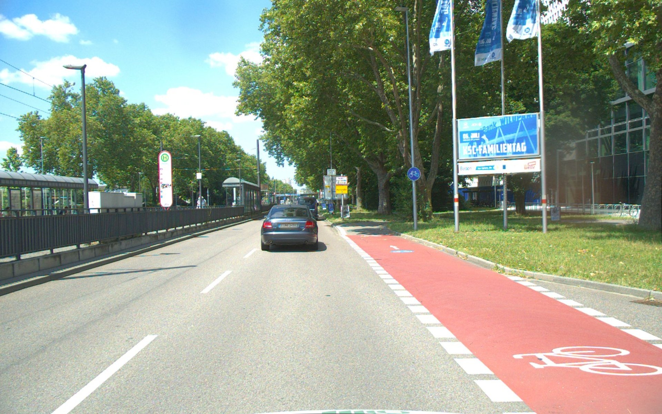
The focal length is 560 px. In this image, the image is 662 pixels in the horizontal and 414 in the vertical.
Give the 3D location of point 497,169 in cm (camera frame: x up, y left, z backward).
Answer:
(125, -619, -2146)

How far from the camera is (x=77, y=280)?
11.1 meters

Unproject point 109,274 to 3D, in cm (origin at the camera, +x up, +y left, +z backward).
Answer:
(-144, 483, -1186)

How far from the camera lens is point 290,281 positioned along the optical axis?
10721 millimetres

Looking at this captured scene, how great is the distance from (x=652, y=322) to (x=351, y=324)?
3.87 m

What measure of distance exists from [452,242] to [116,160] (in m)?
71.0

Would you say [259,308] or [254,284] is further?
[254,284]

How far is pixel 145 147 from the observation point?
7904 centimetres

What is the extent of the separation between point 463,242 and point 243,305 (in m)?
11.1

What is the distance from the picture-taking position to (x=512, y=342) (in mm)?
6186

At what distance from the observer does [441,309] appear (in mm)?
7897

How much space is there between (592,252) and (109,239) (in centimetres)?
1291

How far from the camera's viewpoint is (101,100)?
251ft

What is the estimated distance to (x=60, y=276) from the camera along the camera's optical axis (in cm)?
1124

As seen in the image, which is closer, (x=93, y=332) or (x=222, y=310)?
(x=93, y=332)

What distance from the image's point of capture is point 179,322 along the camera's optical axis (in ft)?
23.4

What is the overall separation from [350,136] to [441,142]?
1176 centimetres

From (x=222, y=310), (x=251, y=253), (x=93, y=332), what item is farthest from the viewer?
(x=251, y=253)

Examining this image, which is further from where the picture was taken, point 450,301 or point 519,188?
point 519,188

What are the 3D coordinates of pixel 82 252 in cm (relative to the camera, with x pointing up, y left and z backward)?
(-115, 622, -1367)

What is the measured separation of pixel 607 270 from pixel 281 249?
10.2 m

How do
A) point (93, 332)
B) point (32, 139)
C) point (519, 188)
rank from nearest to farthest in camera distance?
point (93, 332) → point (519, 188) → point (32, 139)

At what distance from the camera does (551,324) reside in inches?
274
